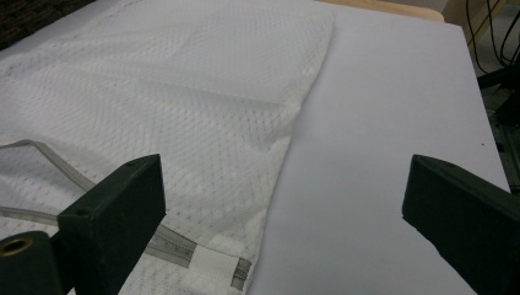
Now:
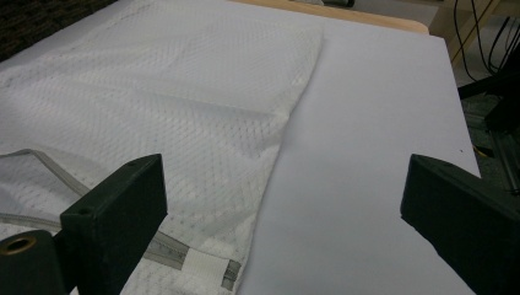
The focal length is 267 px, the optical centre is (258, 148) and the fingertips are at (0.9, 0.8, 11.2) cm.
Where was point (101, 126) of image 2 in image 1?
[104, 116]
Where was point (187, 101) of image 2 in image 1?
[193, 90]
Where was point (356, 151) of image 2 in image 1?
[368, 145]
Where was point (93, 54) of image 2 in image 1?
[96, 42]
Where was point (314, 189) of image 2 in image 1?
[327, 184]
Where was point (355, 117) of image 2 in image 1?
[368, 108]
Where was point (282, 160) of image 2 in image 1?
[293, 153]
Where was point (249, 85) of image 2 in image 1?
[258, 74]
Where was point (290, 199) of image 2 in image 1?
[301, 194]
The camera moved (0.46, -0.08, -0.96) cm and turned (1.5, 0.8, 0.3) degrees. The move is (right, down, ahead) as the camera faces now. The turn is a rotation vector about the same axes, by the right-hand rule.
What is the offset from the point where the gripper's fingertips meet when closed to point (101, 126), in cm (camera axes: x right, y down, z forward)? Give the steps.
Same point in image 1: (104, 116)
Lens distortion: small
Corrected for the turn = (104, 116) rotated by (-1.5, -0.8, -0.3) degrees = (99, 124)
Parallax in x = 99 − 101 = -2 px, too small to triangulate
Estimated depth ≈ 21.8 cm
Right of the camera ≈ -13.0 cm
Down from the camera ≈ -1.8 cm
Offset = (right, down, depth) − fingertips = (-13.0, -1.8, 21.8) − (0.9, 0.8, 11.2) = (-13.9, -2.6, 10.6) cm
Is that point where the fingertips would close? no
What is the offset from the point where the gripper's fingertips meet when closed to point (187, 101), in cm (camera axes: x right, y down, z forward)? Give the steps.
Same point in image 1: (193, 90)
Lens distortion: small
Corrected for the turn = (193, 90) rotated by (-1.5, -0.8, -0.3) degrees = (189, 97)
Parallax in y = 97 − 101 = -4 px, too small to triangulate
Estimated depth ≈ 24.0 cm
Right of the camera = (x − centre x) × depth ÷ focal length = (187 − 258) × 24.0 ÷ 267 = -6.4 cm
Down from the camera = (y − centre y) × depth ÷ focal length = (101 − 148) × 24.0 ÷ 267 = -4.2 cm
Offset = (right, down, depth) − fingertips = (-6.4, -4.2, 24.0) − (0.9, 0.8, 11.2) = (-7.3, -5.0, 12.8) cm
Is that point where the fingertips would close? no
